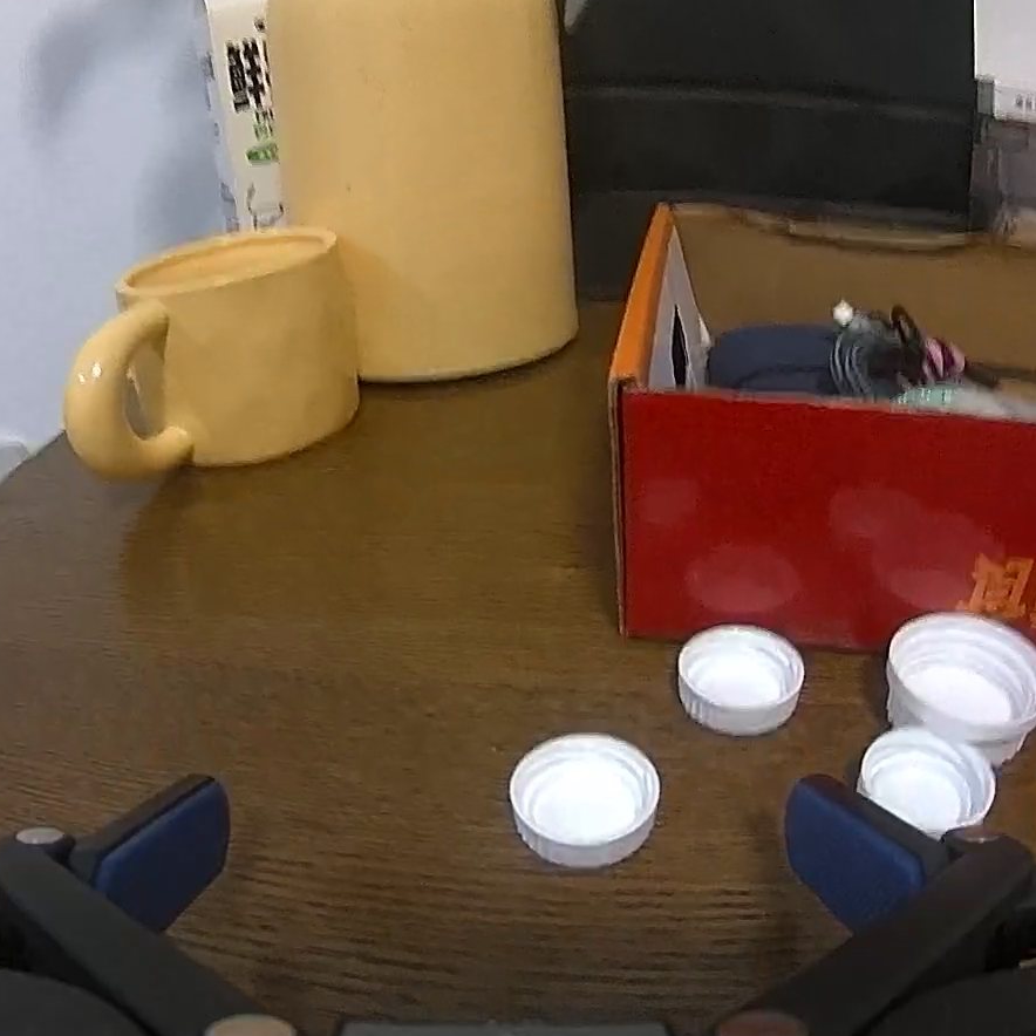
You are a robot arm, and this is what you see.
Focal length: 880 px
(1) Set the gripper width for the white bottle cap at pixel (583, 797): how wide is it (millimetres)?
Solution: 29 mm, roughly.
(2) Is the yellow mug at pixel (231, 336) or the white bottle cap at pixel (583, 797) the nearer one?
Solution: The white bottle cap is nearer the lens.
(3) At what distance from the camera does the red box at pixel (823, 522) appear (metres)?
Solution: The camera is 0.191 m from the red box at pixel (823, 522).
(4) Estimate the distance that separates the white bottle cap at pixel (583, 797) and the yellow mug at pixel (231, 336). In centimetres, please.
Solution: They're about 22.2 cm apart.
